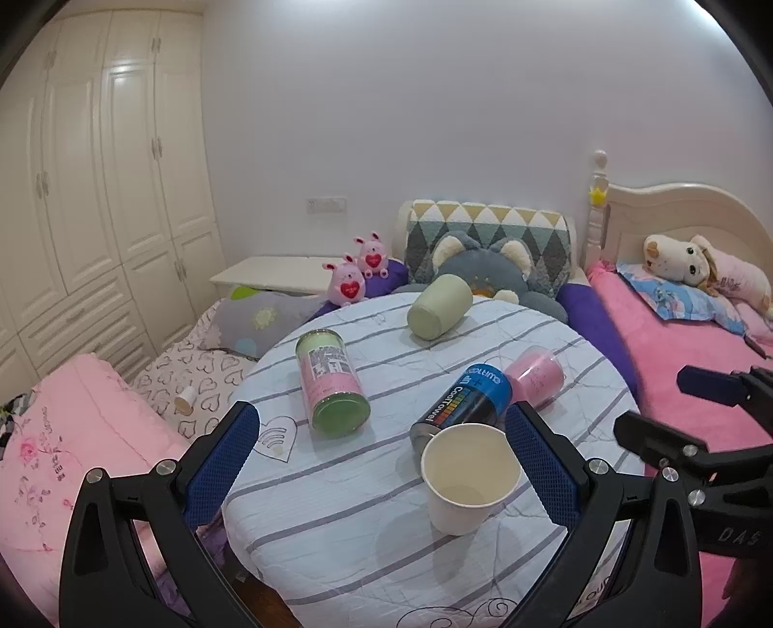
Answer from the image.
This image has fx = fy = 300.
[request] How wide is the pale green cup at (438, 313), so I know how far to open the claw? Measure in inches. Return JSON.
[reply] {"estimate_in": 2.9}
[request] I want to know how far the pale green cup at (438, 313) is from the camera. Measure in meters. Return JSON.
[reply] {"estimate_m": 0.428}
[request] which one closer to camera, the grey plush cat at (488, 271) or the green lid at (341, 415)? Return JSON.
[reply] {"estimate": "green lid"}
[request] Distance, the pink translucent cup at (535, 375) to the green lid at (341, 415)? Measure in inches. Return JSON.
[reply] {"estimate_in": 8.3}
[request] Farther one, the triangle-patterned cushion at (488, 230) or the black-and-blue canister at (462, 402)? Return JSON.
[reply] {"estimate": "triangle-patterned cushion"}
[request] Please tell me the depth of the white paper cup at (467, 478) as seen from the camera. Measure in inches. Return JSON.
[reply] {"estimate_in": 8.6}
